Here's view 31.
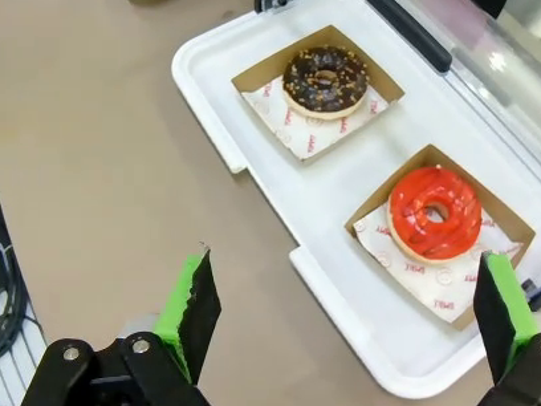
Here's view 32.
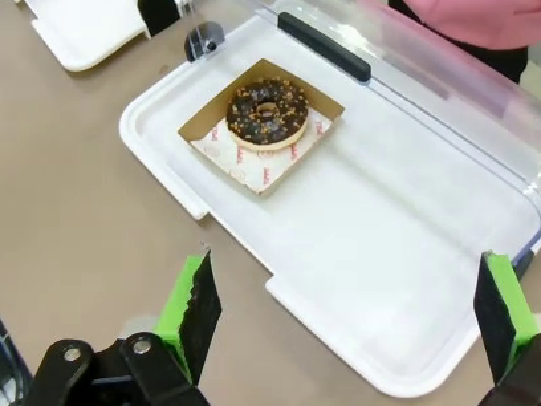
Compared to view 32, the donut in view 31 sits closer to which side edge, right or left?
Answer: right
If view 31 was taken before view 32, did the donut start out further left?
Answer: no
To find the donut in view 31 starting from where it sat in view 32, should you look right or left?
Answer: right
